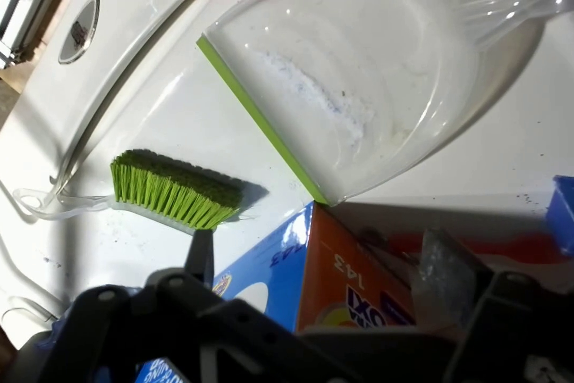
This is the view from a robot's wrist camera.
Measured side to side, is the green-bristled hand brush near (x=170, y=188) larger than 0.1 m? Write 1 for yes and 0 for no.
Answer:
0
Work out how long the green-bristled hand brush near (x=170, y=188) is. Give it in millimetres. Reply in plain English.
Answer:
The length of the green-bristled hand brush near (x=170, y=188) is about 139 mm.
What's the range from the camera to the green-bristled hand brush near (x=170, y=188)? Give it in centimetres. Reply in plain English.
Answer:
The estimated depth of the green-bristled hand brush near (x=170, y=188) from the camera is 40.4 cm.
